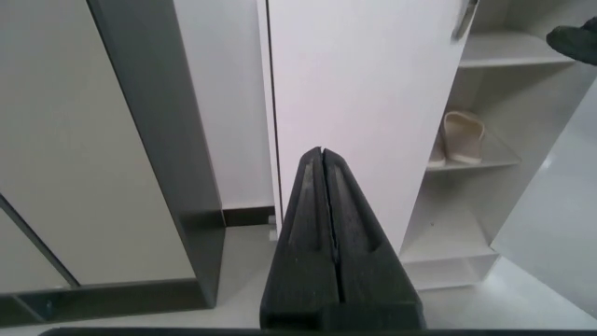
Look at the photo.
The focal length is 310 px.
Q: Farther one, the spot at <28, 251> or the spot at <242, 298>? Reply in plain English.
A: That would be the spot at <242, 298>.
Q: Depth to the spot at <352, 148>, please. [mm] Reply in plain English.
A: Depth: 345 millimeters.
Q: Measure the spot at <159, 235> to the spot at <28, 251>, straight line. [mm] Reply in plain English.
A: I'd say 180 millimeters.
